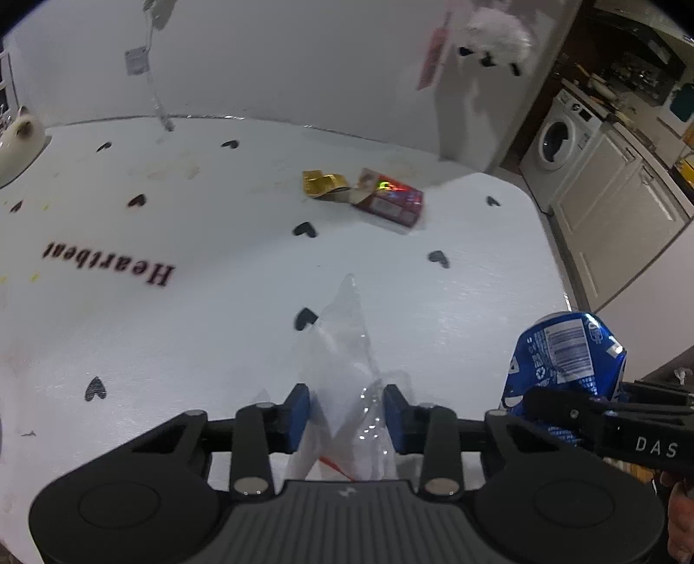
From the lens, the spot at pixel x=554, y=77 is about 156 centimetres away.
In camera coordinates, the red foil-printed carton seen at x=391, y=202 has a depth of 37 centimetres.
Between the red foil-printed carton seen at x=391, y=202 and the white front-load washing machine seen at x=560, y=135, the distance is 215 centimetres.
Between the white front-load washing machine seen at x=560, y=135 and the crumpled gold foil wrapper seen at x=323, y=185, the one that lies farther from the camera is the white front-load washing machine.
